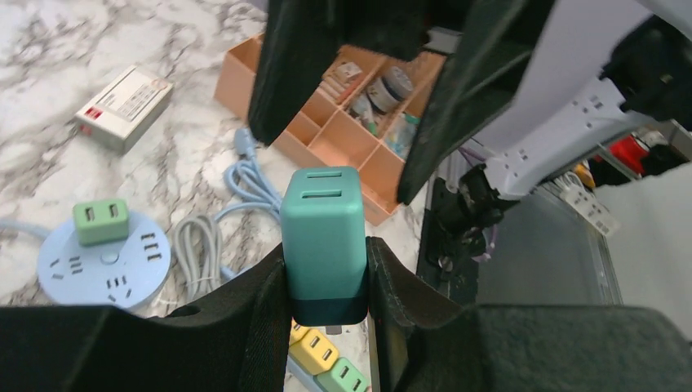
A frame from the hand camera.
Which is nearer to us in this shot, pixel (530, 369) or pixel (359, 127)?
Pixel (530, 369)

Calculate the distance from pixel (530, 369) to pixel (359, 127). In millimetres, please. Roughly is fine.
Approx. 516 mm

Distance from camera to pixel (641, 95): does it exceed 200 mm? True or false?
True

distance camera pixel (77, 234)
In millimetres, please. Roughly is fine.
Approx. 311 mm

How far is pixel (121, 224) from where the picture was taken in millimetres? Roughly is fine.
Approx. 326 mm

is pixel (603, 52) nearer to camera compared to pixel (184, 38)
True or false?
False

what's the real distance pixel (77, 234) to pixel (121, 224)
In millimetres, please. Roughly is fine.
Approx. 34 mm

